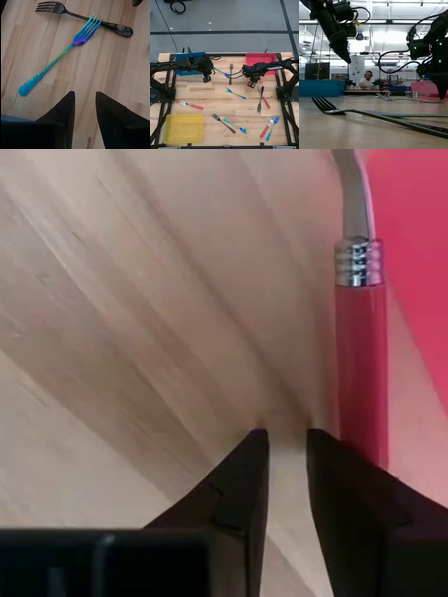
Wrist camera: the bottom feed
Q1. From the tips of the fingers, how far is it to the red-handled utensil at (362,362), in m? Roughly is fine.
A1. The gap is 0.03 m.

